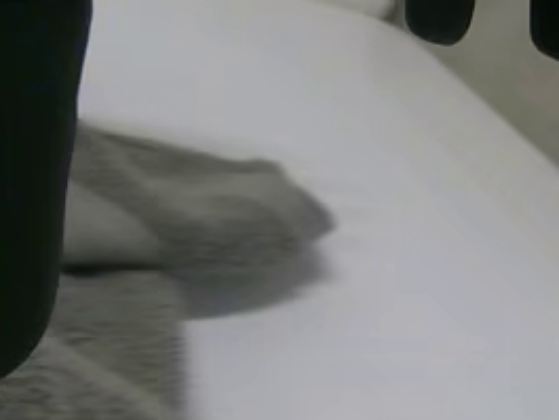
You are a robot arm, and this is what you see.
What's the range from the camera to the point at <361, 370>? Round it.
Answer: 37 cm
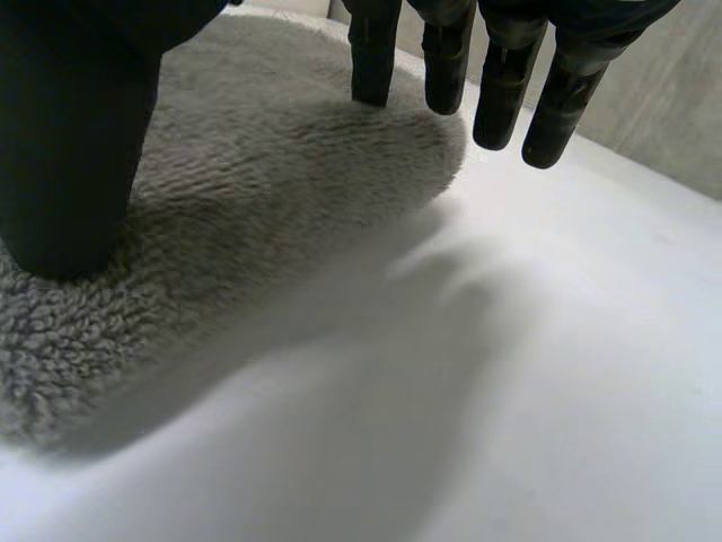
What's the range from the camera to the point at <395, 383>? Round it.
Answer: 15 cm
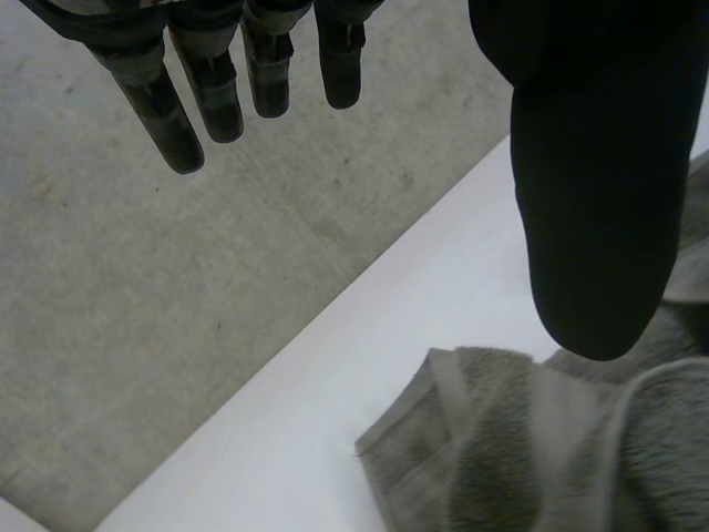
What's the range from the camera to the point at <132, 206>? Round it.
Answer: 64 cm
